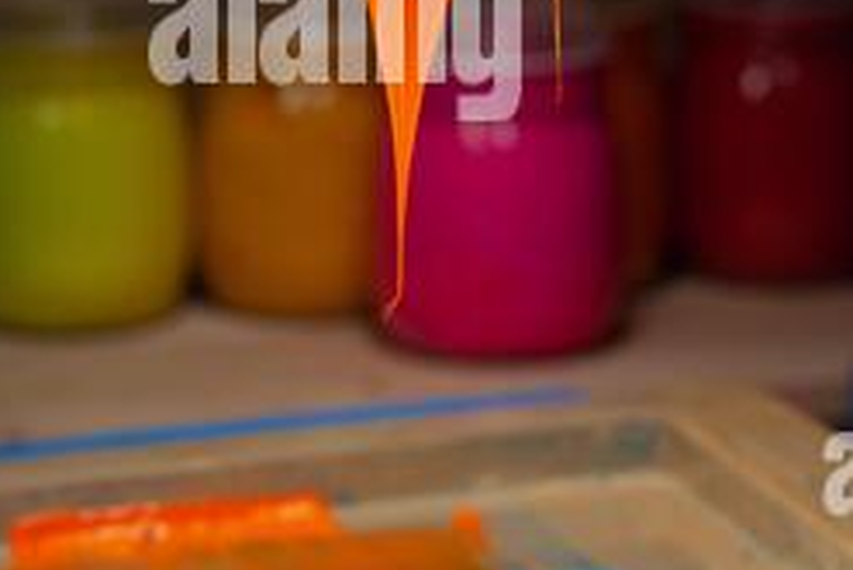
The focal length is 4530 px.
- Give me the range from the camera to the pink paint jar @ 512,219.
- around 1.74 m
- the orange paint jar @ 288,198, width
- around 0.09 m
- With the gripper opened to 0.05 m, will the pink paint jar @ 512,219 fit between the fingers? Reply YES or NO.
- NO
